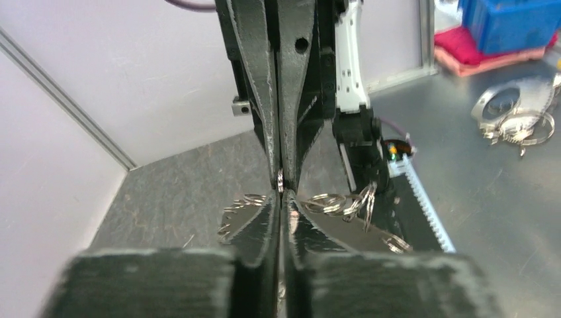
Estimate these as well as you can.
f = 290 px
Q: Which is at a greater distance from the camera, point (x=270, y=220) or point (x=278, y=145)?
A: point (x=278, y=145)
Q: need distance point (x=278, y=145) to point (x=192, y=241)
A rough figure will do.
A: 0.57 metres
Q: What's the 3D distance point (x=270, y=220) to point (x=481, y=72)? A rough figure will do.
A: 0.81 metres
Q: Tell me how far into the scene point (x=258, y=216) sits, measured from the camera. A rough figure will do.
A: 0.11 metres
Q: Tell me the distance from the camera to point (x=322, y=44). A rough figure will do.
A: 0.19 metres
Q: Straight-line distance, point (x=322, y=44) to point (x=258, y=216)? A rough figure will do.
A: 0.13 metres
Q: From the camera's point of view, is point (x=481, y=72) or point (x=289, y=144) farther away?
A: point (x=481, y=72)
Q: So is point (x=192, y=241) further from the camera than 0.4 metres, would you say?
A: yes
